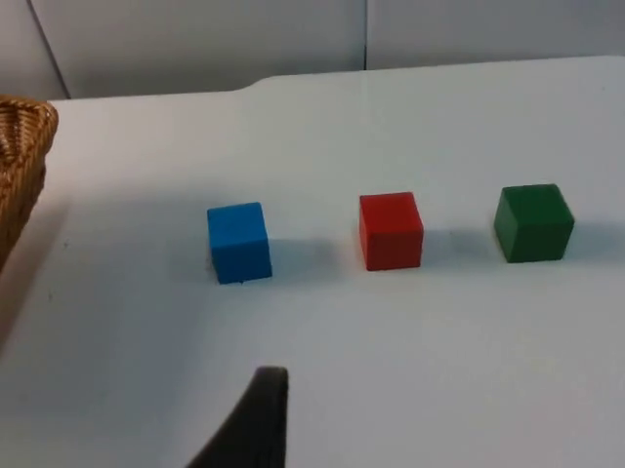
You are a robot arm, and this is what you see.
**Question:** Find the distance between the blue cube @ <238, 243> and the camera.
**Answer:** 0.504 m.

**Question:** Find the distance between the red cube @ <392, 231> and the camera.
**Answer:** 0.507 m.

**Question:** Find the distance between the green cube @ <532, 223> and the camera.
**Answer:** 0.500 m.

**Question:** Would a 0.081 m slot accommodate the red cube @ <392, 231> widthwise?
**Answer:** Yes.

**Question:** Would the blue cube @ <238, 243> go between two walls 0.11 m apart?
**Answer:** Yes.

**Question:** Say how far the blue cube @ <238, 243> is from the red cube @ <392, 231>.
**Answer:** 0.131 m.

